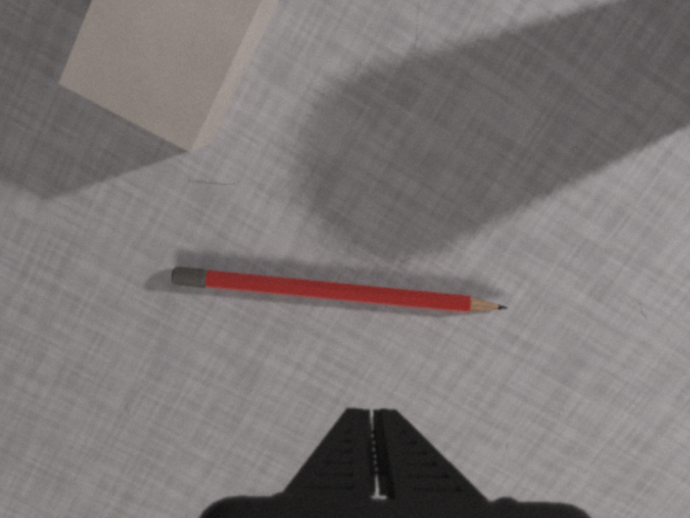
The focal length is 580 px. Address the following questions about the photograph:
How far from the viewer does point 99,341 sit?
0.269 metres

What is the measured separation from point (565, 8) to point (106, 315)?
23.7 centimetres

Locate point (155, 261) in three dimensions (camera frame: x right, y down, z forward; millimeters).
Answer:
(-84, 1, 258)

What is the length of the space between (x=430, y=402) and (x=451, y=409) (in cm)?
1.1

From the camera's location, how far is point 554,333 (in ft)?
0.891

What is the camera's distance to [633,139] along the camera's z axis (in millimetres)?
248

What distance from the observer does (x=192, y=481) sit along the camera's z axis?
29.0 centimetres

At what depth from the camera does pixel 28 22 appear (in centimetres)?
23.0

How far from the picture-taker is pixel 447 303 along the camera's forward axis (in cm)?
25.8

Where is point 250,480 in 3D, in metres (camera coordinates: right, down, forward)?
(-0.047, 0.110, 0.290)

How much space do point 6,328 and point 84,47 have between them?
0.140 meters

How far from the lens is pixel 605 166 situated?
25.1 cm

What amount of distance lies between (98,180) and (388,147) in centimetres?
12.5

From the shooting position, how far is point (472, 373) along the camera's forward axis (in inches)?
10.89

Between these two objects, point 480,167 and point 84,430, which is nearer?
point 480,167

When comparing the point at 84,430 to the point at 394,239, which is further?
the point at 84,430
